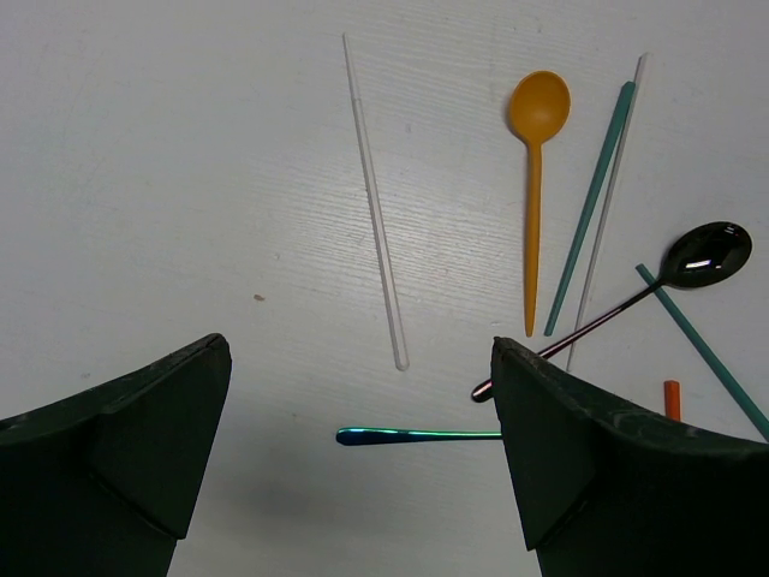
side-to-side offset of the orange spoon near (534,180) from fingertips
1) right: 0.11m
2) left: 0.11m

1

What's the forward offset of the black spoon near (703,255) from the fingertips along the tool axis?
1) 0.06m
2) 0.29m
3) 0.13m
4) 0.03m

3

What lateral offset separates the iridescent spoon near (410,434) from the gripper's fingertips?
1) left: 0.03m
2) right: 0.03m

2

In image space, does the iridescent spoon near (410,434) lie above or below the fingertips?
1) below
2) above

1

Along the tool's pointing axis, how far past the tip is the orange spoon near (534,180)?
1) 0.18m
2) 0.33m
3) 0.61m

1

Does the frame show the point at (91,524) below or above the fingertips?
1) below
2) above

1

